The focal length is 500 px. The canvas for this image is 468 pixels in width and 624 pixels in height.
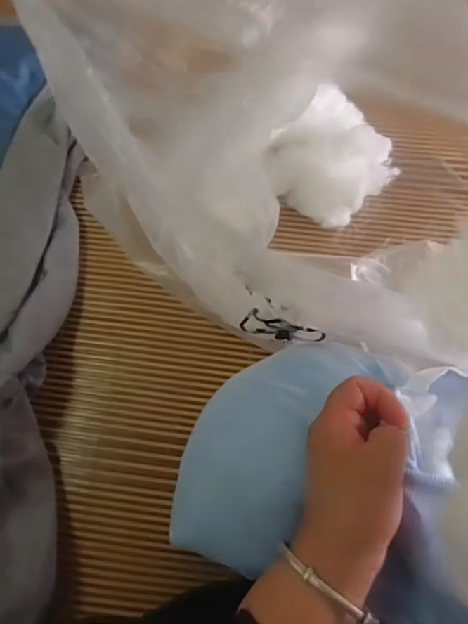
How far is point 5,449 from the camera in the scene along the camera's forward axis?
1.312 ft

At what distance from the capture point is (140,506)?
0.44m

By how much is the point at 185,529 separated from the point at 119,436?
0.11 metres

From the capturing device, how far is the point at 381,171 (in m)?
0.49

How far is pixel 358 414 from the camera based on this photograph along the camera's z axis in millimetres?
301

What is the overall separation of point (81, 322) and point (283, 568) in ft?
1.01

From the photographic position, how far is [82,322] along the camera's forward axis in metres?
0.49

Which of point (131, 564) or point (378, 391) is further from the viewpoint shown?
point (131, 564)

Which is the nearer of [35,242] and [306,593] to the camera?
[306,593]

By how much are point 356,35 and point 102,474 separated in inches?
15.74

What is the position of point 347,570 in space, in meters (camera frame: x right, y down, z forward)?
(0.059, 0.132, 0.257)

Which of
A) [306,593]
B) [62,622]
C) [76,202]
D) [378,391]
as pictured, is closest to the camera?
[306,593]

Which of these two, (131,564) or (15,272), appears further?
(15,272)

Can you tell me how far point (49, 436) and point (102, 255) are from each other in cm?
18.1

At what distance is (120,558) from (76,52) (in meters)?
0.38

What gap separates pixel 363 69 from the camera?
34.2 centimetres

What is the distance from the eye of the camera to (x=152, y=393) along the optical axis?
0.47 m

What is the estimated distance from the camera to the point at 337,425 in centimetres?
29.0

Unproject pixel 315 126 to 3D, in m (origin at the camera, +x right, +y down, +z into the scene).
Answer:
(0.075, -0.169, 0.443)

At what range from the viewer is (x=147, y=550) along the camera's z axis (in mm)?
430

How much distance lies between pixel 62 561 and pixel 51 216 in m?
0.31

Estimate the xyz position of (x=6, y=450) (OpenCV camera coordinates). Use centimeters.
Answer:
(-17.4, 10.5, 40.0)

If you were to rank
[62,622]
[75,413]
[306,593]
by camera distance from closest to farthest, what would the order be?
[306,593]
[62,622]
[75,413]
